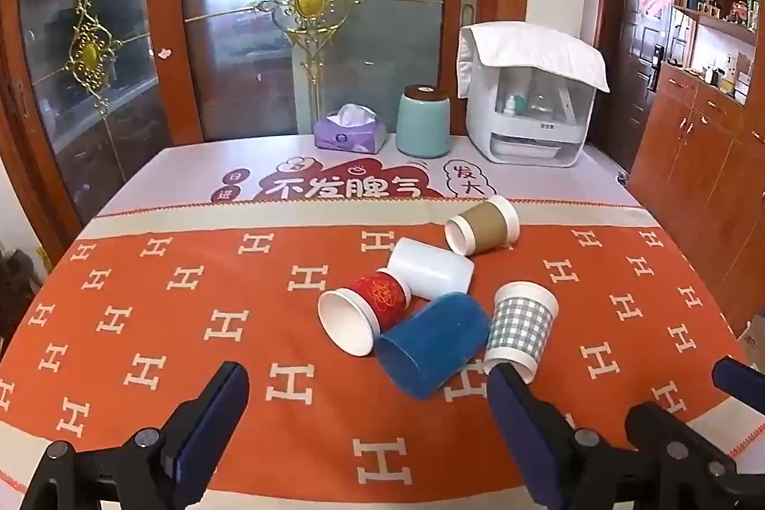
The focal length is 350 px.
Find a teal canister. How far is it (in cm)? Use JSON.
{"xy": [424, 115], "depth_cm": 65.1}
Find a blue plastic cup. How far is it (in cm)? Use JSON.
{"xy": [430, 346], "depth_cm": 30.9}
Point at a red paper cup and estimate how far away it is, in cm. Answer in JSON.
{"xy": [360, 310], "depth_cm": 32.4}
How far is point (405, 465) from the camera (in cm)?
27.8
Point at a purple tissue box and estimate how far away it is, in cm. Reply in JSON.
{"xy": [367, 137], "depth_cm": 70.5}
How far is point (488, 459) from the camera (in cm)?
27.7
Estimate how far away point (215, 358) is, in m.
0.35
